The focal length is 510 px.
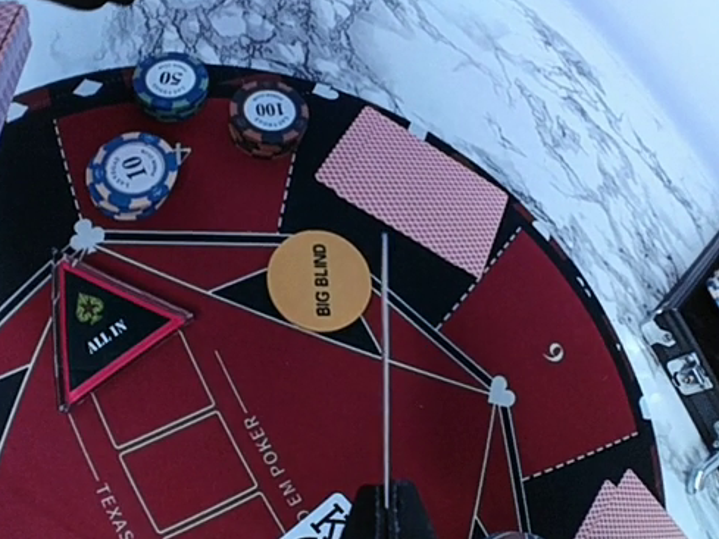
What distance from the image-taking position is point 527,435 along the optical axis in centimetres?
23.6

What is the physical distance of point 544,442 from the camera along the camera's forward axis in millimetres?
237

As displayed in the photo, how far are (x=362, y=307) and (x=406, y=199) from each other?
0.229 feet

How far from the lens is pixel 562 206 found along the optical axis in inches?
12.13

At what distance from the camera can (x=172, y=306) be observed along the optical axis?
0.657 ft

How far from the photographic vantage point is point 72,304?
19.1 centimetres

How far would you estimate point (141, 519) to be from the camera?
0.560ft

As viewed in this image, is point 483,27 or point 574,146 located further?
point 483,27

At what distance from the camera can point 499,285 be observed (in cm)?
26.5

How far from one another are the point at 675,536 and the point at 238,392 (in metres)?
0.268

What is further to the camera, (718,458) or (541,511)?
(718,458)

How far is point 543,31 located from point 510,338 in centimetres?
29.2

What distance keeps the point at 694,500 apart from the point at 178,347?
311 mm

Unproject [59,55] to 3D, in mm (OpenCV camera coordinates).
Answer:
(-173, -120, 238)

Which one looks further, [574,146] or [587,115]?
[587,115]

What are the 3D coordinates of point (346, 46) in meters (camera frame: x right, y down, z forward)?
(-0.009, -0.143, 0.305)

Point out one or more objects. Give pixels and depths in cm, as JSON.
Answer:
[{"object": "mat", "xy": [216, 486], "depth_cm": 18.5}]

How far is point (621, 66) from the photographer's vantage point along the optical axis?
416mm
